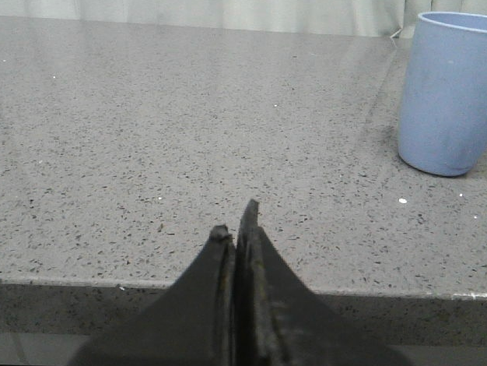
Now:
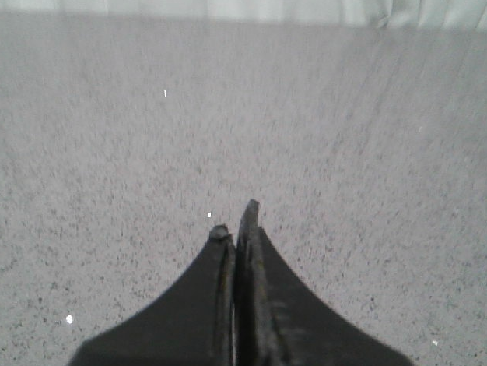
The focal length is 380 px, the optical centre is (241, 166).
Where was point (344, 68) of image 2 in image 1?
[361, 63]
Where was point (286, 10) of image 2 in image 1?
[300, 23]
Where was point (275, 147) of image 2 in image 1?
[295, 111]
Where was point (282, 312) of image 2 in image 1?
on the gripper
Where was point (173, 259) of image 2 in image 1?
[186, 185]
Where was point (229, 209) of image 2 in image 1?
[248, 151]
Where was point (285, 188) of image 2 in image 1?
[308, 139]
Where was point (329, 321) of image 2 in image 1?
on the gripper
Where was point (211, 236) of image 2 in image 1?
on the gripper
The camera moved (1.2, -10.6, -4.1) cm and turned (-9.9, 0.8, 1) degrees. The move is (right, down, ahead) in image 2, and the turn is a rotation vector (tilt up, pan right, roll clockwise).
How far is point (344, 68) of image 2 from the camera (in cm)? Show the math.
Match in image 1: (361, 63)
Lens distortion: small
With the camera's turn undone = (361, 63) rotated by (9.9, -0.8, -1) degrees = (360, -13)
Shift in y = -13 − 68 = -81 px
Pixels from centre = -13 − 166 = -179 px
Depth = (focal length × move down − pixels from centre × move ahead) / shift = (380 × (-10.6) − (-179) × (-4.1)) / (-81) = (-4028 − 733.9) / (-81) = -4761.9 / (-81) = 58.8 cm
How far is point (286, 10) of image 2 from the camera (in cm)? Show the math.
Match in image 1: (300, 23)
Lens distortion: small
With the camera's turn undone = (300, 23) rotated by (9.9, -0.8, -1) degrees = (296, -59)
Shift in y = -59 − 10 = -69 px
Pixels from centre = -59 − 166 = -225 px
Depth = (focal length × move down − pixels from centre × move ahead) / shift = (380 × (-10.6) − (-225) × (-4.1)) / (-69) = (-4028 − 922.5) / (-69) = -4950.5 / (-69) = 71.7 cm
